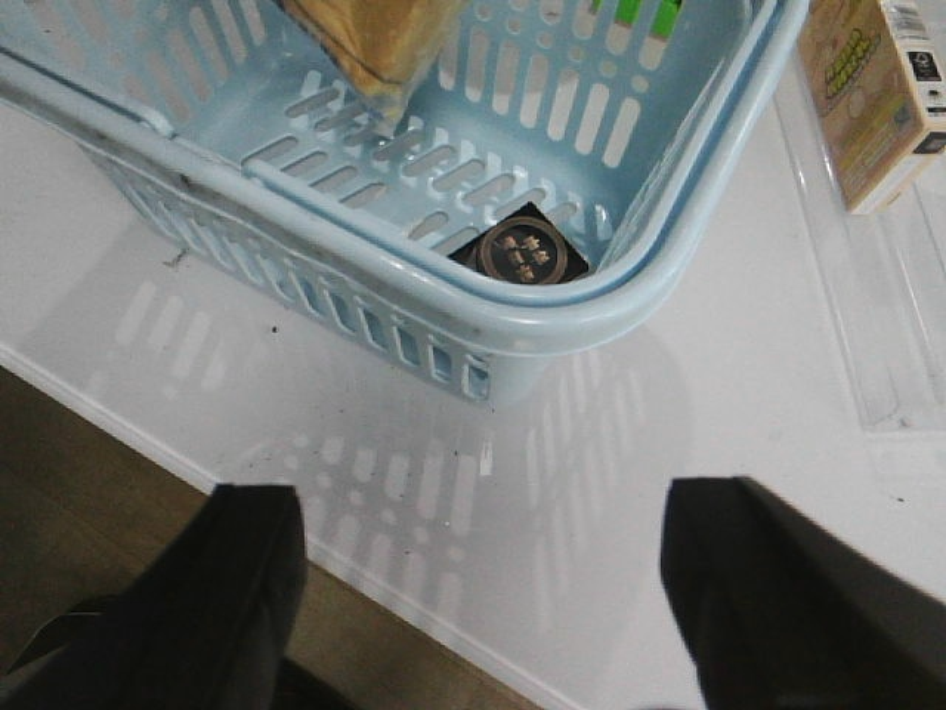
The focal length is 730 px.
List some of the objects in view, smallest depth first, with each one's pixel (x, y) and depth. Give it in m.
- brown plastic package: [385, 49]; 0.295 m
- small cardboard box: [875, 76]; 0.428 m
- light blue plastic basket: [223, 124]; 0.461 m

